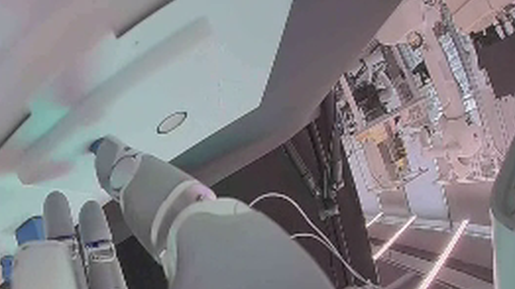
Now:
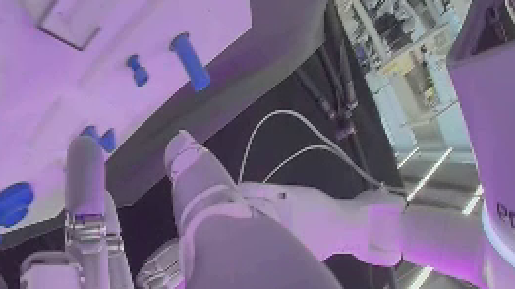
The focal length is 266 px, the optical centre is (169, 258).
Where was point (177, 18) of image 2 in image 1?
[177, 94]
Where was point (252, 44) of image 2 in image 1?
[252, 120]
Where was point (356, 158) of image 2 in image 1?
[339, 244]
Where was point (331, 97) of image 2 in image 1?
[317, 174]
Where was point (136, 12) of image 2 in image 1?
[113, 79]
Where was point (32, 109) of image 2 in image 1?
out of view
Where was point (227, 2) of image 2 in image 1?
[244, 76]
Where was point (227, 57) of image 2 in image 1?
[223, 135]
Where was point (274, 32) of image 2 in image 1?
[279, 110]
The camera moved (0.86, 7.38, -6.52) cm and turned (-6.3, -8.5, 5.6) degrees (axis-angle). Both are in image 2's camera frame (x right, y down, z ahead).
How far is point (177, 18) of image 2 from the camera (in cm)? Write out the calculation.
Match in image 1: (177, 94)
Lens distortion: too large to triangulate
Depth by eye ≈ 19.5 cm
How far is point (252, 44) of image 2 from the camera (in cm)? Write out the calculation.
Match in image 1: (252, 120)
Lens distortion: too large to triangulate
Depth by eye ≈ 32.8 cm
